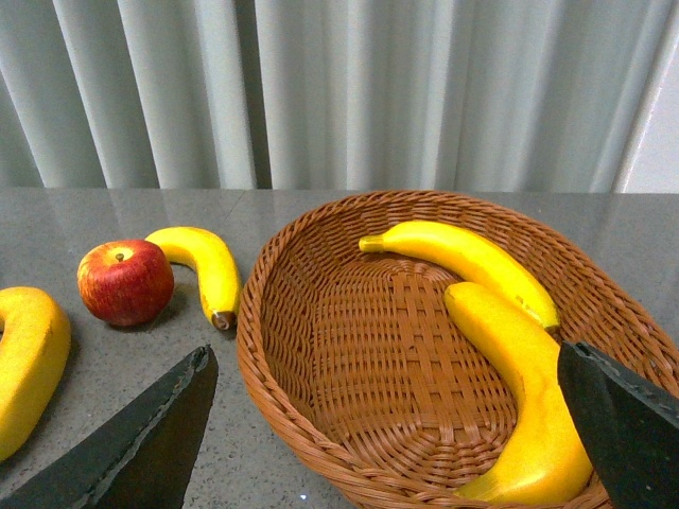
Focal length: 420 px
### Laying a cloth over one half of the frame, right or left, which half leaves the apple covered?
Left.

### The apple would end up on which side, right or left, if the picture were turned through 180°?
Right.

